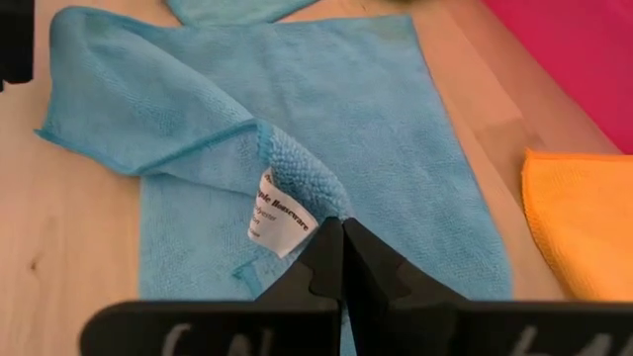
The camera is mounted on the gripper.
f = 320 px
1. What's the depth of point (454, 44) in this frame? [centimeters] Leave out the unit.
27.9
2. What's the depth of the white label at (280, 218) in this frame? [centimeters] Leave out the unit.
12.7
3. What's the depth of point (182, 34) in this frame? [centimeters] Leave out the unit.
26.4
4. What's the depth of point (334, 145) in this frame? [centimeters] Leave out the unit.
22.5
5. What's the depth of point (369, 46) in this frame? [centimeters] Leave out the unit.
27.1
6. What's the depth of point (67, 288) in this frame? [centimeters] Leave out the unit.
17.9
